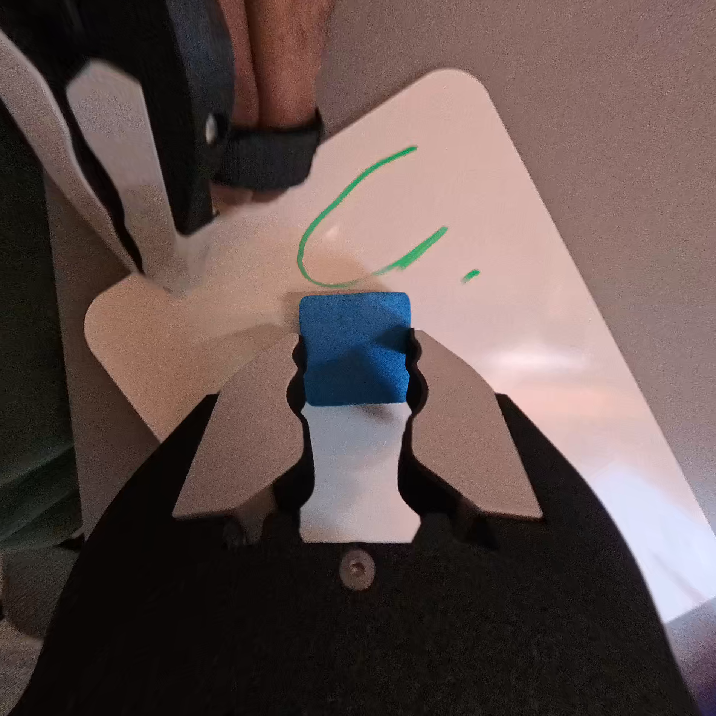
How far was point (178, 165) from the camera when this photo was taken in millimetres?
79

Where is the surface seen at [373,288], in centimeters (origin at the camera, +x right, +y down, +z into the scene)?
(0.8, -3.5, 15.3)

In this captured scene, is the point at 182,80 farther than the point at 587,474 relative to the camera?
No

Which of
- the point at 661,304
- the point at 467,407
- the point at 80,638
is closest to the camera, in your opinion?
the point at 80,638

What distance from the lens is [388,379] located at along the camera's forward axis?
0.443ft

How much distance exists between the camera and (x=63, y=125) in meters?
0.086

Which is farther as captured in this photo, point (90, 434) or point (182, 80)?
point (90, 434)

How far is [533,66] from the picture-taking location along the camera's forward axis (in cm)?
14.0

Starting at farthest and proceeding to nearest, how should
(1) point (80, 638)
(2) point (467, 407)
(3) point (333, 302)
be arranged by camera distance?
1. (3) point (333, 302)
2. (2) point (467, 407)
3. (1) point (80, 638)

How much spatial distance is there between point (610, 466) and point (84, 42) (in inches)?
10.04

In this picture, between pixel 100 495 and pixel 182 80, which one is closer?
pixel 182 80

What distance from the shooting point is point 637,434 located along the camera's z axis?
16.3 cm

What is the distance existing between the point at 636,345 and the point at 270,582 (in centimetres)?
19.7

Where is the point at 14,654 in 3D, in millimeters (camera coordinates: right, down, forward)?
(-1162, 1005, 1031)

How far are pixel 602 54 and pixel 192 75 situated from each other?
18.6cm

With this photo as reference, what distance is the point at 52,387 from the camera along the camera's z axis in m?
0.165

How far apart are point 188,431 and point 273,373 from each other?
3.0 cm

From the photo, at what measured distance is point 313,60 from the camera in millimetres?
90

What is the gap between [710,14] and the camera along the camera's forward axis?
138 millimetres

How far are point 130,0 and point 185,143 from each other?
0.073 ft

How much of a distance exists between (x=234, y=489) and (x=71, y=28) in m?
0.105

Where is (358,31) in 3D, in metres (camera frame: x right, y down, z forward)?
(0.000, -0.149, 0.138)

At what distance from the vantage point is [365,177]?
0.146m
